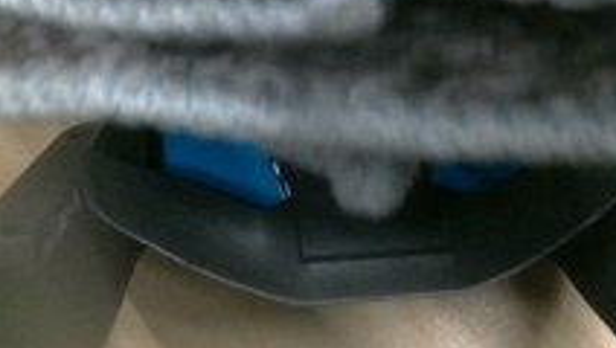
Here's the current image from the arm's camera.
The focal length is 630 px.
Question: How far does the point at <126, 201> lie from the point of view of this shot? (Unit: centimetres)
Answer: ~7.0 centimetres

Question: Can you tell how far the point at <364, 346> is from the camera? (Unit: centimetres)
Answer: ~10.0 centimetres

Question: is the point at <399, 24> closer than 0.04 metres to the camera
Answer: Nope

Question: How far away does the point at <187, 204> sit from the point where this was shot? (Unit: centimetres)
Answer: ~7.0 centimetres

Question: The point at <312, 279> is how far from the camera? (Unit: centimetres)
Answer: ~6.5 centimetres

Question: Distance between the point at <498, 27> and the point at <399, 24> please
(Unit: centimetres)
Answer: ~0.9 centimetres

